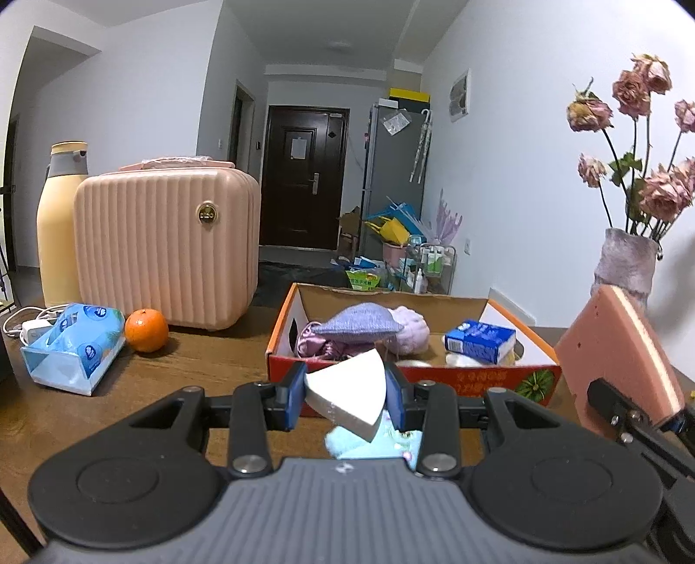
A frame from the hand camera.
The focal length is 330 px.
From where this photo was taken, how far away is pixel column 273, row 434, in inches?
approx. 11.1 in
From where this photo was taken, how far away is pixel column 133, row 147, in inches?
approx. 87.8 in
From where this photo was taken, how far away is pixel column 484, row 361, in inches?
approx. 13.5 in
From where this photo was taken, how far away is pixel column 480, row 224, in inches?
approx. 66.4 in
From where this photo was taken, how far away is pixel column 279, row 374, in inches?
approx. 11.4 in
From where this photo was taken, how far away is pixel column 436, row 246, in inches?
approx. 79.3 in
